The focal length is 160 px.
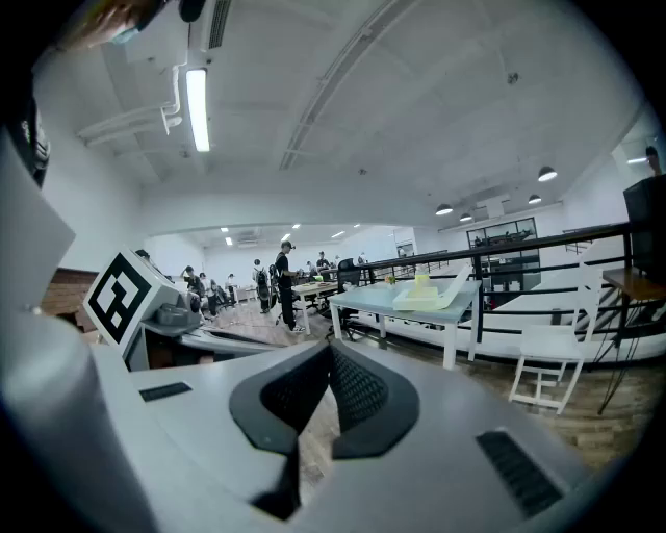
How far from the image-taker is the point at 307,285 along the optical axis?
3.152m

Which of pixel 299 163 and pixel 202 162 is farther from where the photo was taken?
pixel 299 163

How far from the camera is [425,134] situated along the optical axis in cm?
253.9

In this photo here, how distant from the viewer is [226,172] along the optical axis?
2.633m

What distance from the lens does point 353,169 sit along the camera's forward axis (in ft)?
12.242

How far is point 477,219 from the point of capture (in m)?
5.139

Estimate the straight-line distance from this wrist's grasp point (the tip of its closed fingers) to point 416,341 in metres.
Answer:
2.034

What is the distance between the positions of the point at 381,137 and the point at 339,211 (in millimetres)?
1947

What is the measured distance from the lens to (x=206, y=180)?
8.079 ft

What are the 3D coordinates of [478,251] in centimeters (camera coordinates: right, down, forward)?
(128.7, -11.1, 109.7)

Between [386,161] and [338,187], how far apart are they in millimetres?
1422

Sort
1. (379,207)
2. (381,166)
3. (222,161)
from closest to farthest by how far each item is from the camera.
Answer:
(222,161)
(381,166)
(379,207)

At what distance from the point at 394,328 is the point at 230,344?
7.574 feet

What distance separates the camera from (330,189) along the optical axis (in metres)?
3.685

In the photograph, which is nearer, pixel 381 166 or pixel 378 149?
pixel 378 149

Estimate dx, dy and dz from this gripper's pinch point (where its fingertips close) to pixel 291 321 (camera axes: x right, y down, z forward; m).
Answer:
(-0.776, 1.044, 2.754)

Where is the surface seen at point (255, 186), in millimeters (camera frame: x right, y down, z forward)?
(-1635, -1632, 2939)

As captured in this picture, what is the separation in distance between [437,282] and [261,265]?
4.540m

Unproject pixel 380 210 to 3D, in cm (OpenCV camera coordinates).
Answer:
(139.5, -156.1, 437.9)

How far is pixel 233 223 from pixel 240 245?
3211 millimetres

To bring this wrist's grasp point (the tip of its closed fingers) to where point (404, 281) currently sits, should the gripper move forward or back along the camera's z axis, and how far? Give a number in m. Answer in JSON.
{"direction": "forward", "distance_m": 1.673}

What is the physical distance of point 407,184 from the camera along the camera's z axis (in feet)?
14.767

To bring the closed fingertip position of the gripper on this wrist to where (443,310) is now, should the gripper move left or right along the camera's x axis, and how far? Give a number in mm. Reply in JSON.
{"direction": "right", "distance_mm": 583}

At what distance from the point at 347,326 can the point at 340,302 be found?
1028 millimetres

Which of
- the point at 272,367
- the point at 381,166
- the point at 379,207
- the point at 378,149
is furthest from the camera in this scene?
the point at 379,207

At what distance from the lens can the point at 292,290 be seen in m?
2.831
